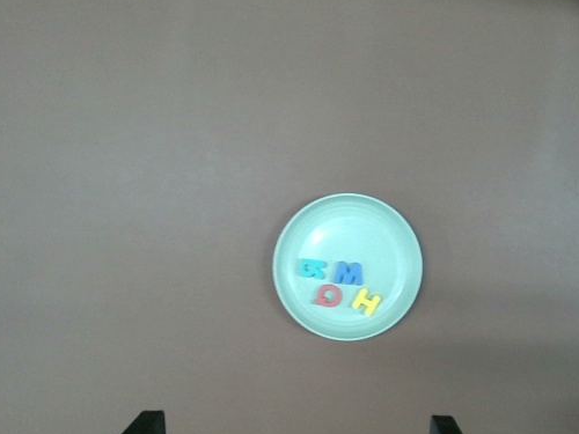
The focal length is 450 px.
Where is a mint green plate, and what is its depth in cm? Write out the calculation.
Position in the image: (349, 212)
Edge pixels: (272, 267), (422, 267)
Apparent span = 422 - 272 = 150 px
True span ≈ 20.2 cm
Distance = focal length · true span / apparent span = 450 · 20.2 / 150 = 60.6 cm
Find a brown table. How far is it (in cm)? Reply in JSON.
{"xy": [93, 159], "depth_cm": 61.9}
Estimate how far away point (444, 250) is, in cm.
63.0
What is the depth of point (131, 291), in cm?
63.4
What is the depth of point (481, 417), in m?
0.649
